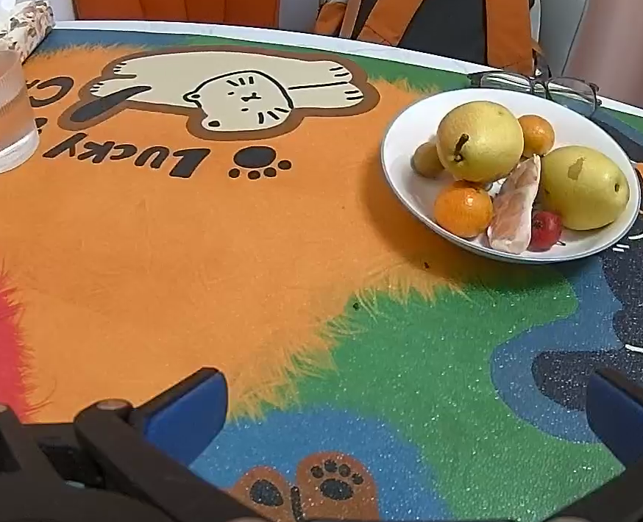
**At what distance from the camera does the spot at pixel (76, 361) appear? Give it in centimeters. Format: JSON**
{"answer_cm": 34}

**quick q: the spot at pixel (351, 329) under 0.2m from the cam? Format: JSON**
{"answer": false}

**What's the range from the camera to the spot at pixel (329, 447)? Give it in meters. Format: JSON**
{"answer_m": 0.30}

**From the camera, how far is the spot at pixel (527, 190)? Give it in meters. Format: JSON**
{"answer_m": 0.36}

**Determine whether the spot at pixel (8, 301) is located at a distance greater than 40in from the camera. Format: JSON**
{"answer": false}

